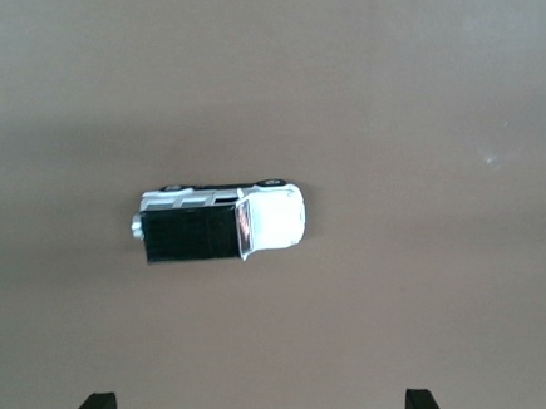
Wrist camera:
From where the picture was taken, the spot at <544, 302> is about 435 mm away.
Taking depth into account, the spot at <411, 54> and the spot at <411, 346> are 262 mm apart.
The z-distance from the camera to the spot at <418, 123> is 386 mm.
